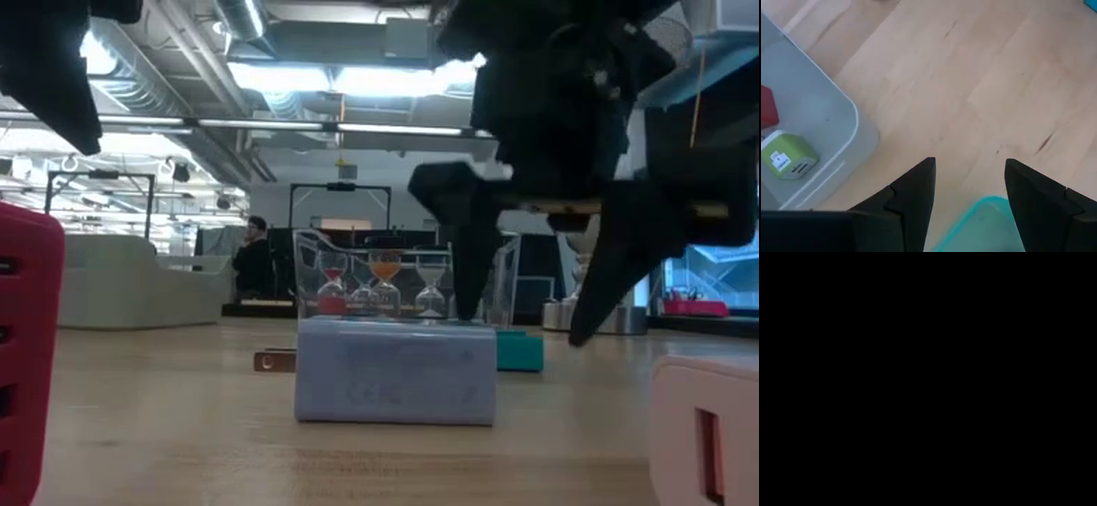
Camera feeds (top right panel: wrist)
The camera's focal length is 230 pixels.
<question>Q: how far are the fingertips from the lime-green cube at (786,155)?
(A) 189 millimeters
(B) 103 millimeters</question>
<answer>A</answer>
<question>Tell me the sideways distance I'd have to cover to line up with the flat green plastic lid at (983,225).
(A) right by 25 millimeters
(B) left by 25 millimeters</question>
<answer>A</answer>
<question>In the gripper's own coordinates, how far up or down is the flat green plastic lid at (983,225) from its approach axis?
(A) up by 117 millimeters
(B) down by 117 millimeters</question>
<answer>B</answer>
